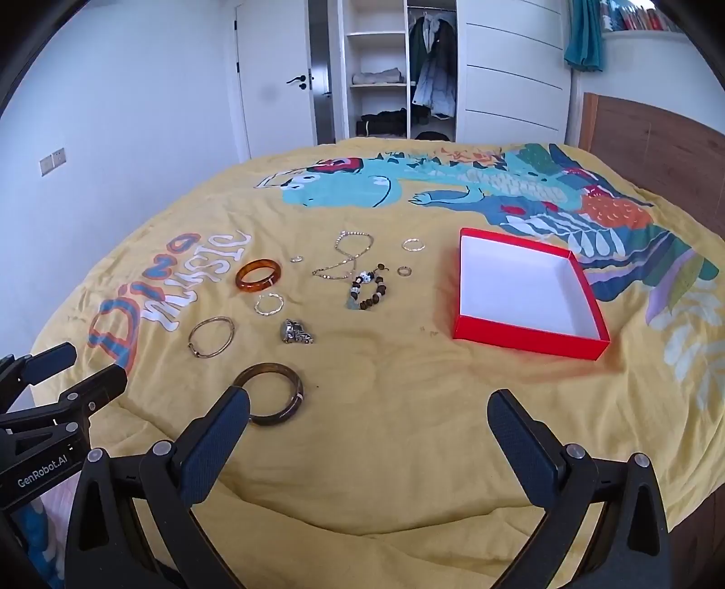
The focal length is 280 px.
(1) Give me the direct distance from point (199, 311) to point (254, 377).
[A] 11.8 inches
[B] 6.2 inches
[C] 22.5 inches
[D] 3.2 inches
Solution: [B]
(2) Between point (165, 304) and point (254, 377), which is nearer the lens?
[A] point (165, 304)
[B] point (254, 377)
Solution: [B]
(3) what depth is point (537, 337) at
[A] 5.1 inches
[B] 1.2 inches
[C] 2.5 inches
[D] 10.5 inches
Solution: [D]
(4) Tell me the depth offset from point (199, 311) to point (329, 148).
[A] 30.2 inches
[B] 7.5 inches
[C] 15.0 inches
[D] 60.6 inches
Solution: [A]
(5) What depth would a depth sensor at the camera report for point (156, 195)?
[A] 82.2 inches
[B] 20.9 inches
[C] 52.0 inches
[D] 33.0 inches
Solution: [C]
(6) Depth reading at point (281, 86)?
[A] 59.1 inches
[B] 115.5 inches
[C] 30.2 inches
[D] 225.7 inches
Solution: [A]
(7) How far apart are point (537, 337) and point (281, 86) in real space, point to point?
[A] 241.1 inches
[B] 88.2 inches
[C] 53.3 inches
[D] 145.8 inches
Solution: [B]
